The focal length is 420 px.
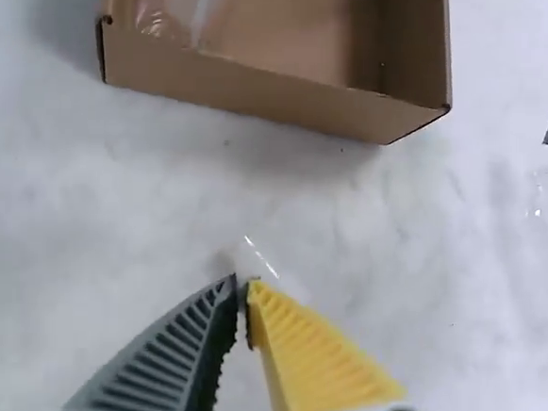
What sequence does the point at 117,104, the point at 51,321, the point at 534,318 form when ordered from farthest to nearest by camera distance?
1. the point at 534,318
2. the point at 117,104
3. the point at 51,321

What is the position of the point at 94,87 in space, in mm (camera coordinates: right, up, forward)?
(-85, 56, 201)

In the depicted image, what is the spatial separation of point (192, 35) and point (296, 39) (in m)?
0.060

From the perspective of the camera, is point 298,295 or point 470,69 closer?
point 298,295

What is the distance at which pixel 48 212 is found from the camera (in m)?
0.182

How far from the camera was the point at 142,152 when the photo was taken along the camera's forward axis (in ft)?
0.665

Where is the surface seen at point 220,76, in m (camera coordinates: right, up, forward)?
(-0.023, 0.056, 0.184)

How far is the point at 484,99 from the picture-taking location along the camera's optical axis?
292 mm

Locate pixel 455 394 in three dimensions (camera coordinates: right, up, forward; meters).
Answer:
(0.099, -0.103, 0.236)

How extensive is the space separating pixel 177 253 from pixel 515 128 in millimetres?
245

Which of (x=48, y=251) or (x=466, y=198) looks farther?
(x=466, y=198)

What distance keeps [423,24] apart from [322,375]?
0.193m

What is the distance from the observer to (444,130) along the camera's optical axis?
276mm

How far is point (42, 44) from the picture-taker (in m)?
0.197

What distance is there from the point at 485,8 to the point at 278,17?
171mm

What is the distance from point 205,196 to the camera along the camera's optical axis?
209 mm

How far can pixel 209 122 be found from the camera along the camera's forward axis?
21.8 centimetres

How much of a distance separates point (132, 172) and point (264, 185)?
0.216 ft

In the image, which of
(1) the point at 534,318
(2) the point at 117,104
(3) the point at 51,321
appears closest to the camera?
(3) the point at 51,321

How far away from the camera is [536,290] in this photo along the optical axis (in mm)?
273

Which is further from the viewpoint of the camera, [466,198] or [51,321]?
[466,198]

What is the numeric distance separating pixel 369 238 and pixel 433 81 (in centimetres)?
8.8

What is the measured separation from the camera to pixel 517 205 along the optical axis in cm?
28.2
